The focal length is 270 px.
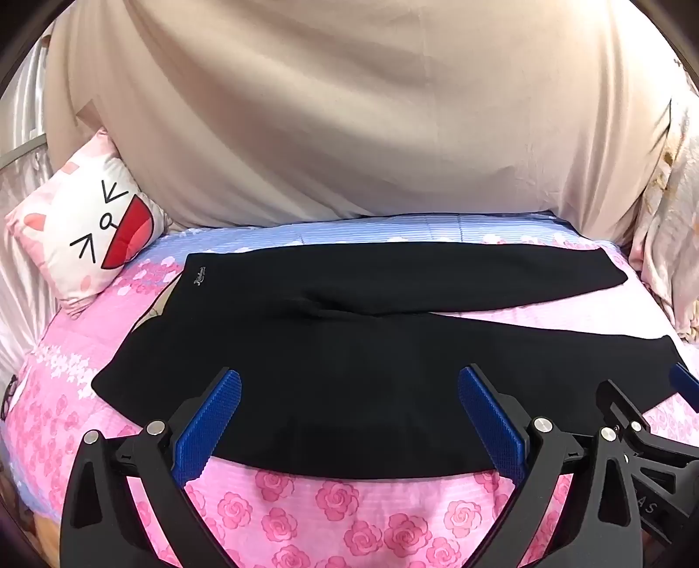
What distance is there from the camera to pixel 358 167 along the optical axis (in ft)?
1.32

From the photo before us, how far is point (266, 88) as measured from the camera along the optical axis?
29.5 centimetres

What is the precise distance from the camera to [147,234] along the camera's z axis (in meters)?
0.51

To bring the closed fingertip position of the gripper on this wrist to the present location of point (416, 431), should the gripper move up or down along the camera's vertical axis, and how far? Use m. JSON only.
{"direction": "down", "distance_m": 0.084}

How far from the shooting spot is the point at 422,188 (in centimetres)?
43.1

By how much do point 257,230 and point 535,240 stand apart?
597mm

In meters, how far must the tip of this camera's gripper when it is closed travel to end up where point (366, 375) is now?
0.13

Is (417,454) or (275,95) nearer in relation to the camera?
(417,454)

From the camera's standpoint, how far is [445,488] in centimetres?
16.9

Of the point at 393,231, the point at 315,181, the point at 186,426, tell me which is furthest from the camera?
the point at 393,231

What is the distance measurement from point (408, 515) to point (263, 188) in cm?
53.6

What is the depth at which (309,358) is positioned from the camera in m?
0.27

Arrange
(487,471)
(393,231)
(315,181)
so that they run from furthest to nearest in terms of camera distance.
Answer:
(393,231) > (315,181) > (487,471)

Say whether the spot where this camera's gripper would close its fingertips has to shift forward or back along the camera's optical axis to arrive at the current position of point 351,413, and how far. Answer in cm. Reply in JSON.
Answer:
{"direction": "forward", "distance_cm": 8.9}

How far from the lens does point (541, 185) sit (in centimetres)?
40.3

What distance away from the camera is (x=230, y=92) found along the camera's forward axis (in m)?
0.30

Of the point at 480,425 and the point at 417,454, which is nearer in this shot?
the point at 480,425

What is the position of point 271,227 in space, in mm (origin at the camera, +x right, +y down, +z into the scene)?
(-172, -138, 550)

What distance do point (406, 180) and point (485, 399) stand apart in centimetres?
40.3

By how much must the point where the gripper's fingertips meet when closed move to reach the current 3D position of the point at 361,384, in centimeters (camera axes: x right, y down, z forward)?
(1.0, 5.1, 11.1)

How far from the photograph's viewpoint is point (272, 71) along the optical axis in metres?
0.28

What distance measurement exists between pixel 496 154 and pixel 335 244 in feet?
1.02

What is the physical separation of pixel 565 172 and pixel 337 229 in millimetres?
497

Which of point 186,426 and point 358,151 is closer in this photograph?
point 186,426

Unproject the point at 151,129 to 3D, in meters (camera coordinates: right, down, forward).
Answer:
(-0.399, -0.325, 0.350)

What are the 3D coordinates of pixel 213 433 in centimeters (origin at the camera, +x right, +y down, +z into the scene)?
(-5.1, 5.2, 8.0)

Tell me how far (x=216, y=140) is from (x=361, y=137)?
0.27 metres
